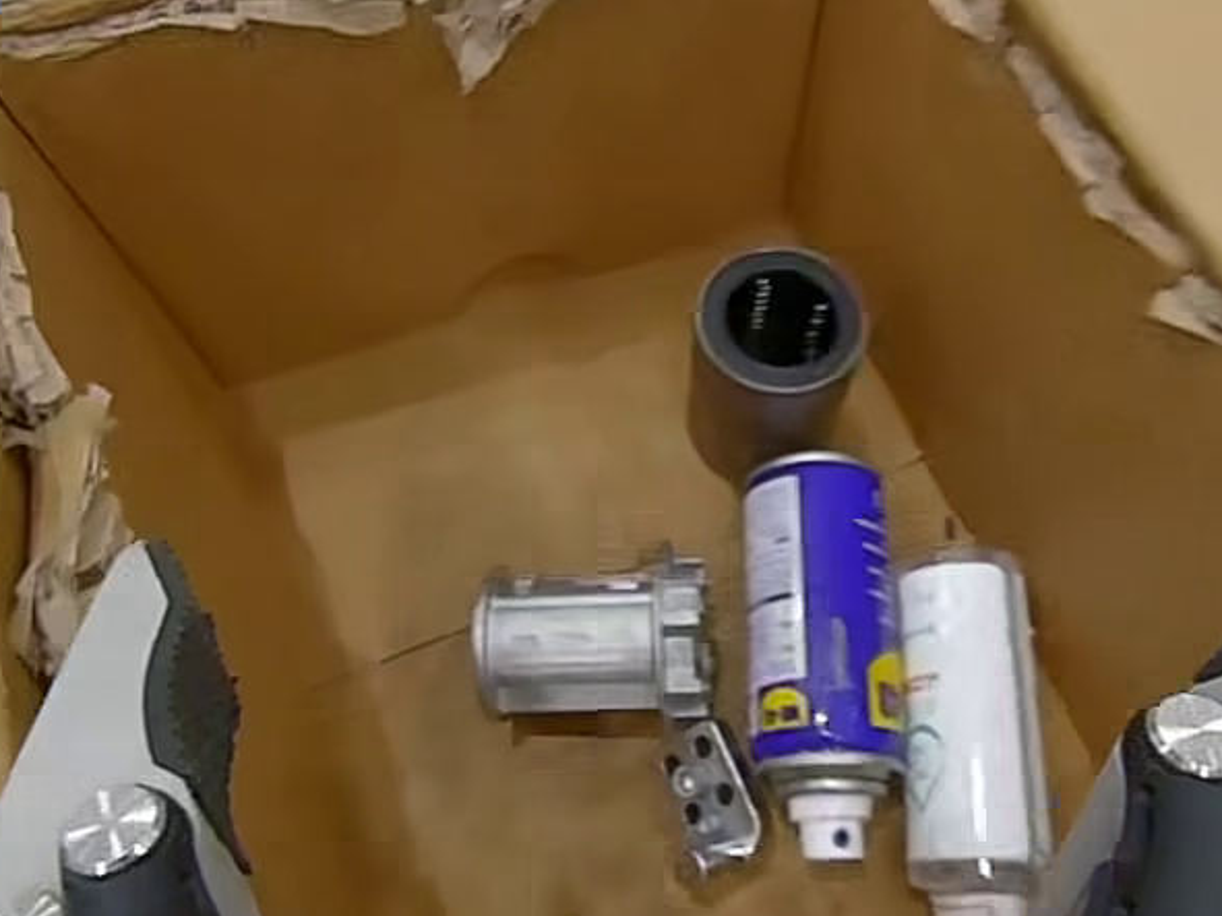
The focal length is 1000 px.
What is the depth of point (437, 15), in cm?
25.3
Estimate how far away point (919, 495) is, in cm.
34.3
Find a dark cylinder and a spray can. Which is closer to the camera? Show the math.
Dark cylinder: pixel (782, 329), depth: about 32.0 cm
Spray can: pixel (828, 670), depth: about 27.3 cm
Compare the depths: 27.3 < 32.0
Answer: spray can
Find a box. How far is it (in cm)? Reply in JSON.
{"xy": [294, 247], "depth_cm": 30.2}
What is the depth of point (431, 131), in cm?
28.3
